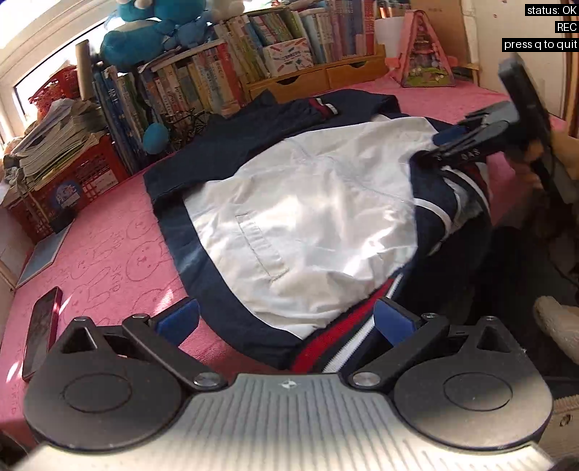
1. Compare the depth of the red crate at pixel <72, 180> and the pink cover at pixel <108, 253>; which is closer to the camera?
the pink cover
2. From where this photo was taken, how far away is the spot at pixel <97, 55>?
0.431 meters
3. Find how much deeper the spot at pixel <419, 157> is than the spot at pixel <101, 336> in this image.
0.228 meters
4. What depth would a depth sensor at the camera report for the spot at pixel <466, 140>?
0.248 meters
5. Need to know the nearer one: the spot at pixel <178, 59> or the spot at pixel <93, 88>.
the spot at pixel <93, 88>
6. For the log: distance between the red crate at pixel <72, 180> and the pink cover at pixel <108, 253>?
0.340 meters
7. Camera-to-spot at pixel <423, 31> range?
0.522 meters
